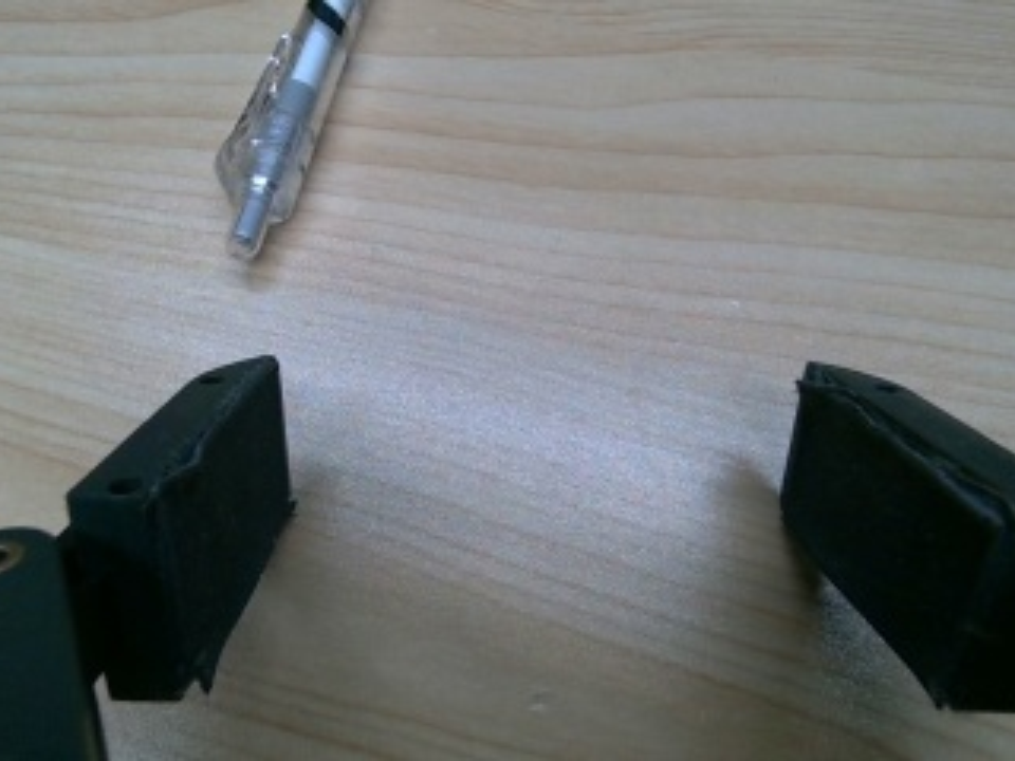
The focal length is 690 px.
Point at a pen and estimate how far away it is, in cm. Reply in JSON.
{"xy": [290, 122], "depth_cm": 12.8}
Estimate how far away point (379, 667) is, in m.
0.093
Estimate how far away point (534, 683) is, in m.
0.092
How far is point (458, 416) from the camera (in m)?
0.110
